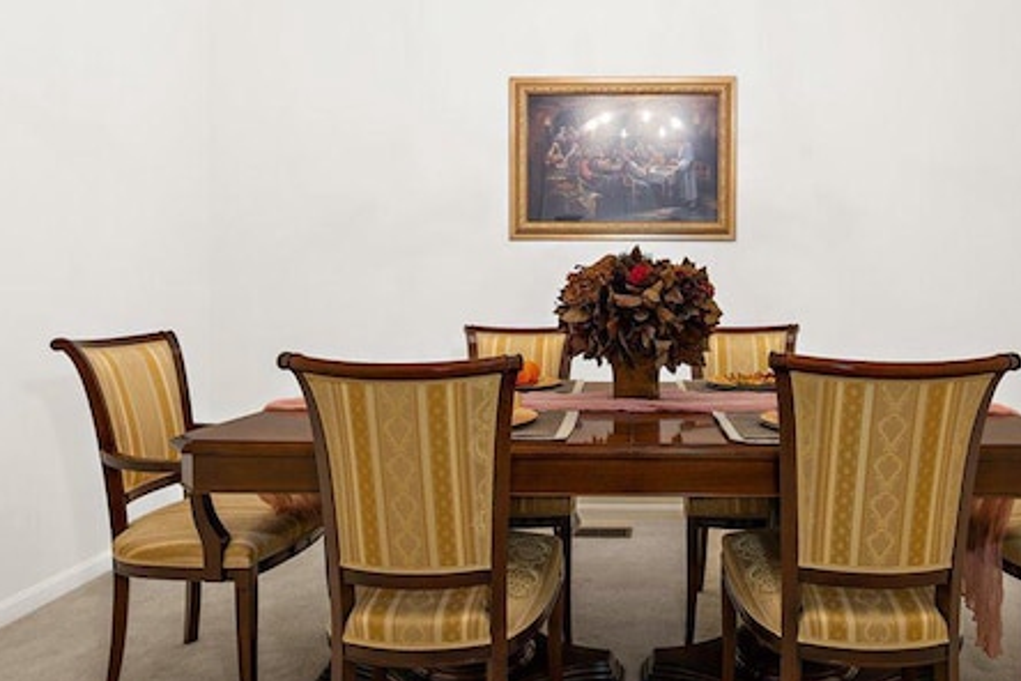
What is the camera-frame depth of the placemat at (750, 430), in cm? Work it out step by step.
Edge pixels: (716, 425), (778, 428)
Actual size parallel to the image plane ≈ 15.0 cm
Size in pixels = √((778 − 716)² + (428 − 425)²) = 62 px
Focal length ≈ 760 px
Depth = focal length × actual size / size in pixels = 760 × 15.0 / 62 = 183.9 cm
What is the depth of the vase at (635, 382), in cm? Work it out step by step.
Edge pixels: (611, 380), (659, 380)
Actual size parallel to the image plane ≈ 14.2 cm
Size in pixels = 659 − 611 = 48 px
Depth = focal length × actual size / size in pixels = 760 × 14.2 / 48 = 224.8 cm
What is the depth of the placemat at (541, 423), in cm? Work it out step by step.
Edge pixels: (513, 427), (578, 425)
Actual size parallel to the image plane ≈ 15.9 cm
Size in pixels = √((578 − 513)² + (427 − 425)²) = 65 px
Depth = focal length × actual size / size in pixels = 760 × 15.9 / 65 = 185.9 cm
